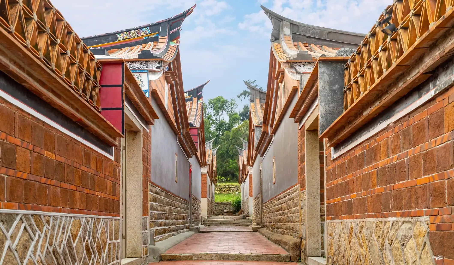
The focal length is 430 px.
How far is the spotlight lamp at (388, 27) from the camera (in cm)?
369.7
